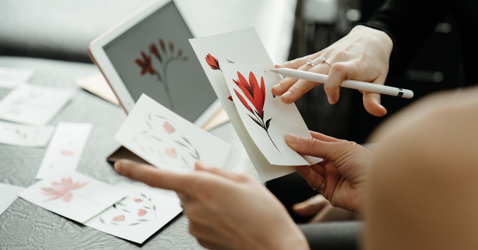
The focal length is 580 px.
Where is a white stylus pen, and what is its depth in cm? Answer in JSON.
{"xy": [345, 83], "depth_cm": 68.0}
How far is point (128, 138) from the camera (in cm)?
59.3
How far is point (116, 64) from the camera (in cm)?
72.3
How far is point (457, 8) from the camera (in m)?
0.91
